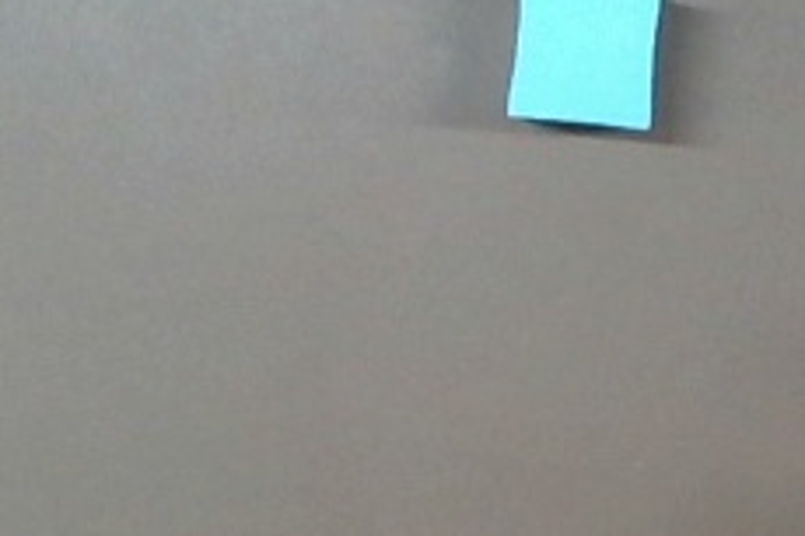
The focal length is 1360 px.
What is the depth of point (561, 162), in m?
0.62
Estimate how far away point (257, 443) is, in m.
0.64
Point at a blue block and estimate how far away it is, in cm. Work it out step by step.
Pixel: (582, 29)
Edges: (520, 43), (653, 56)
Size in pixels = √((653 − 520)² + (56 − 43)²) = 134 px
Actual size ≈ 5.4 cm
Depth = focal length × actual size / size in pixels = 1360 × 5.4 / 134 = 54.8 cm
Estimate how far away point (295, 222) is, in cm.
62.7
